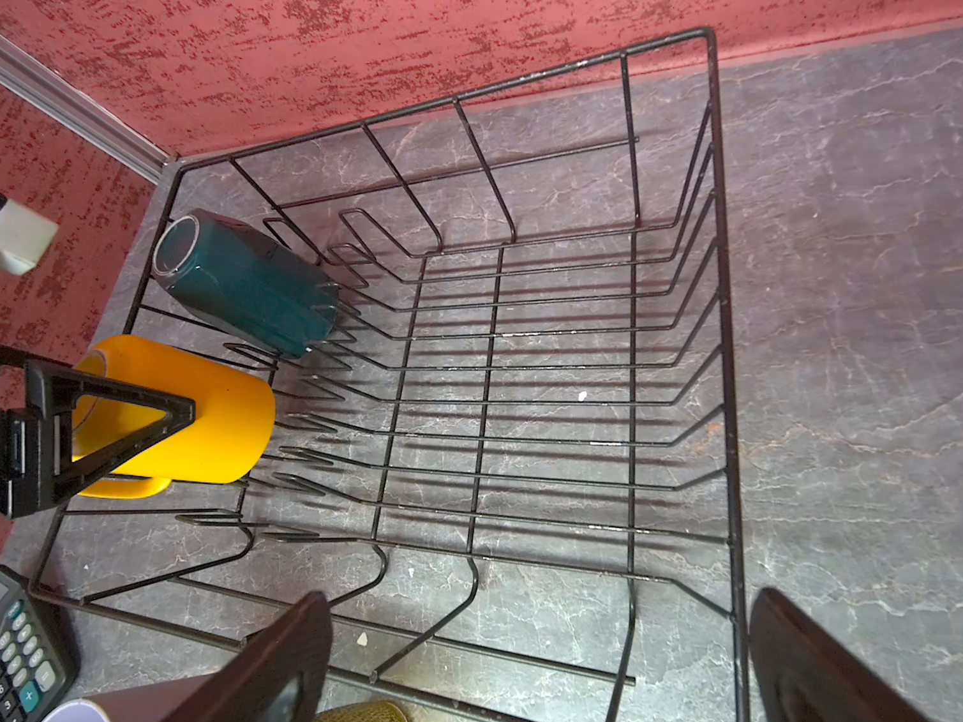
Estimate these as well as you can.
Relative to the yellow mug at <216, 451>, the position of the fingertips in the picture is lower.
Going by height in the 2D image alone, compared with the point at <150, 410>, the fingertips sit lower.
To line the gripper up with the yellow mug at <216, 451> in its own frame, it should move 21.8 centimetres to the left and 8.5 centimetres down.
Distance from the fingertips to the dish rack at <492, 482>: 23.9 centimetres.
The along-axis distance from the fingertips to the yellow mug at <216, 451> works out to 17.4 centimetres.
